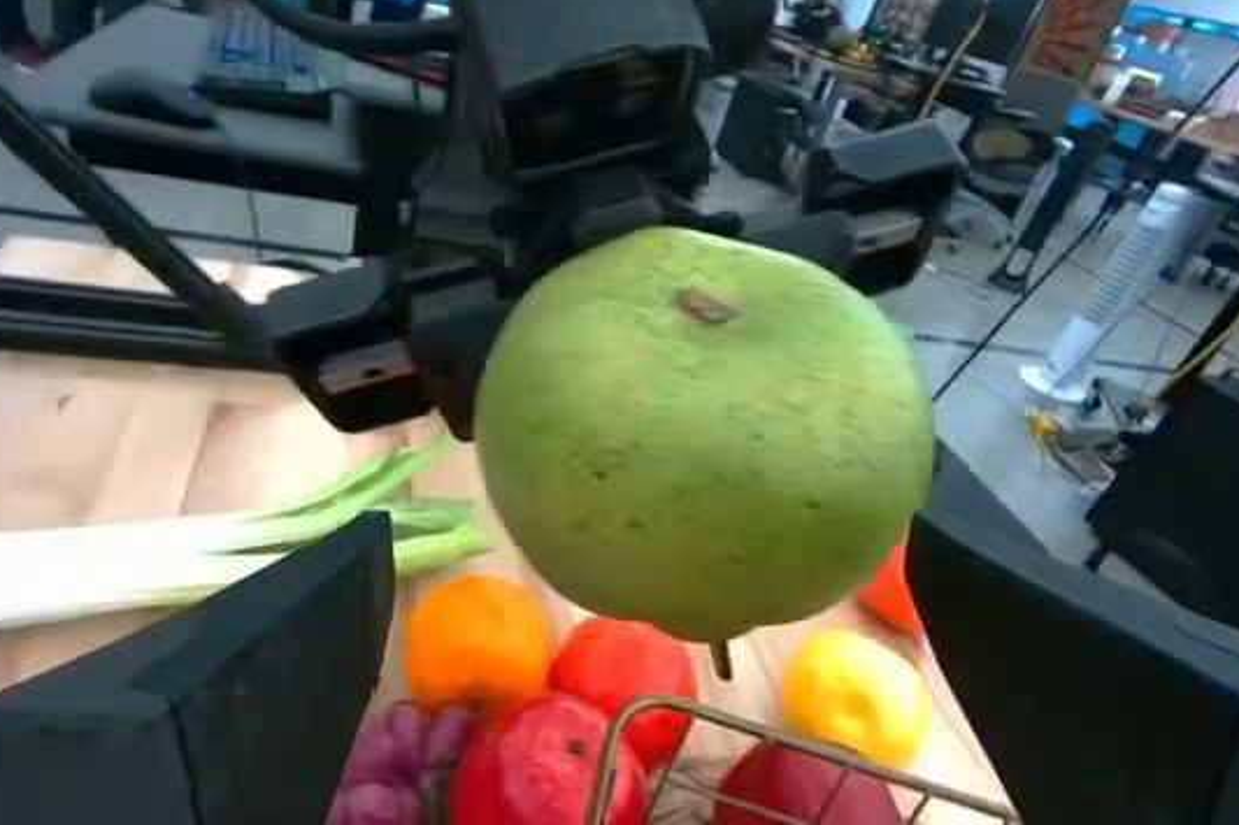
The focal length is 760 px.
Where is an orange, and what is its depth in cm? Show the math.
Location: (475, 640)
Endpoints: (403, 644), (552, 644)
Size in the image = 552 - 403 = 149 px
Actual size ≈ 7.2 cm
Depth = focal length * actual size / size in the image = 760 * 7.2 / 149 = 36.7 cm
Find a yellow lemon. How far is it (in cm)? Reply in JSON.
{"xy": [858, 705], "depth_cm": 38.6}
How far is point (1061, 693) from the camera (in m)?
0.078
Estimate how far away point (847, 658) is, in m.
0.400
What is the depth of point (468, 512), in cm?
49.3
